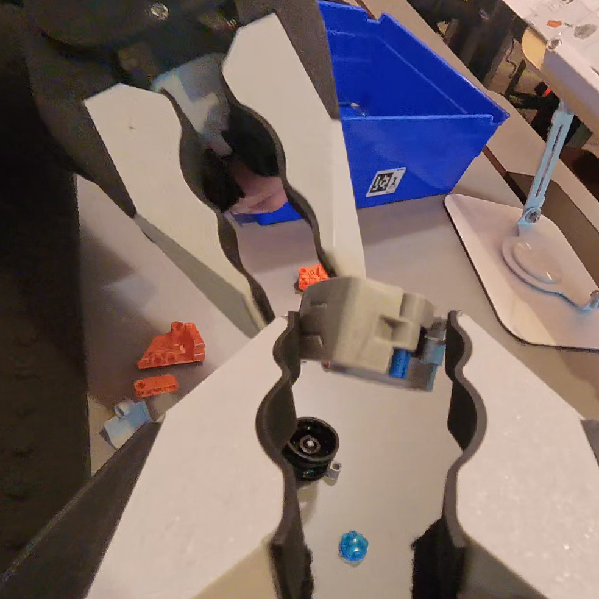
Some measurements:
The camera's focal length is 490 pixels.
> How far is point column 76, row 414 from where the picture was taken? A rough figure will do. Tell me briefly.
27cm or so.
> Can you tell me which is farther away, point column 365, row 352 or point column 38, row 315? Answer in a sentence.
Point column 38, row 315 is the farther one.
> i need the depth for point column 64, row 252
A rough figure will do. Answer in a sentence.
It's roughly 34cm from the lens.
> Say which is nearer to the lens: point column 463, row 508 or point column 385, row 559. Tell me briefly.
Should be point column 463, row 508.
